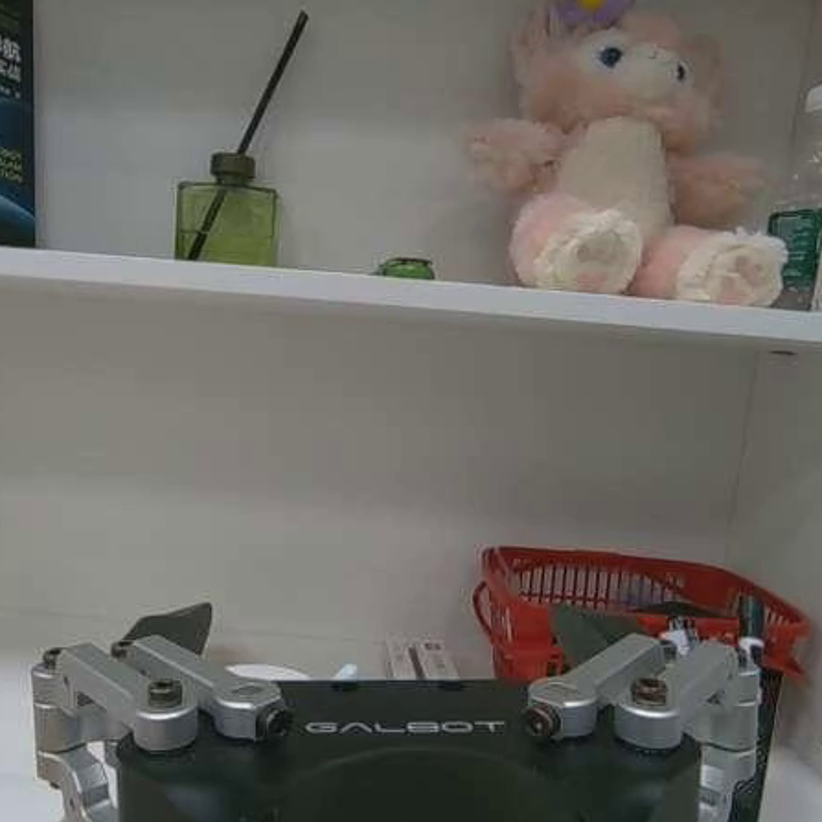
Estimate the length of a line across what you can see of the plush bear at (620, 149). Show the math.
True size ≈ 22.7 cm
Edge pixels: (473, 137), (750, 161)
Size in the image = √((750 - 473)² + (161 - 137)²) = 278 px
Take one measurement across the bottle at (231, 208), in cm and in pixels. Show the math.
True size ≈ 9.1 cm
Edge pixels: (177, 206), (278, 211)
Size in the image = √((278 - 177)² + (211 - 206)²) = 101 px
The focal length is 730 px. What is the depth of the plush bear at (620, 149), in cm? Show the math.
Distance = focal length × true size / size in the image = 730 × 22.7 / 278 = 59.6 cm
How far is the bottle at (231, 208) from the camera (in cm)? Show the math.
Distance = focal length × true size / size in the image = 730 × 9.1 / 101 = 65.8 cm
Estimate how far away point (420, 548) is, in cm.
72.7
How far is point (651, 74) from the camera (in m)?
0.560
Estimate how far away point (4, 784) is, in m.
0.447
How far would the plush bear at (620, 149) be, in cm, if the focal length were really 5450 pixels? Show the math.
Distance = focal length × true size / size in the image = 5450 × 22.7 / 278 = 445.0 cm
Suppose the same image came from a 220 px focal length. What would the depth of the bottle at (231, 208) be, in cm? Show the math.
Distance = focal length × true size / size in the image = 220 × 9.1 / 101 = 19.8 cm
